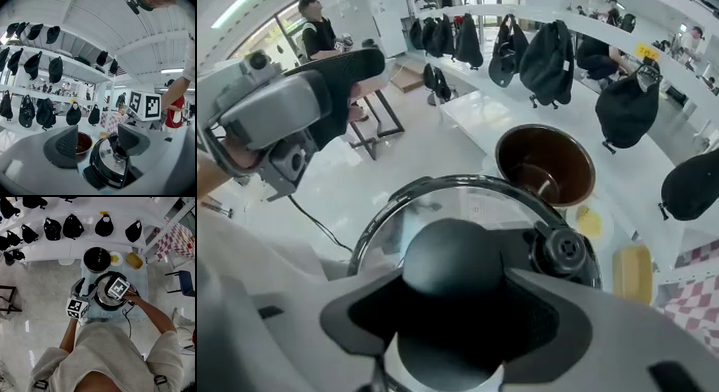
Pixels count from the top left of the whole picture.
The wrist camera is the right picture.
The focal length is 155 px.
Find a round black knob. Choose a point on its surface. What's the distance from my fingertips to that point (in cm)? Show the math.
Where the fingertips would meet: pixel (445, 267), depth ≈ 10.7 cm
Round black knob: pixel (449, 257), depth ≈ 9.5 cm
Ahead = object depth − fingertip depth = 9.5 − 10.7 = -1.2 cm
Right of the fingertips ≈ 0.3 cm
Down from the fingertips ≈ -1.3 cm
Straight-line distance = √(ahead² + right² + down²) = √((-1.2)² + 0.3² + (-1.3)²) = 1.8 cm
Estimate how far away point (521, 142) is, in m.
0.361
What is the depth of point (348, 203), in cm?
126.2
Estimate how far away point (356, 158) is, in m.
1.533
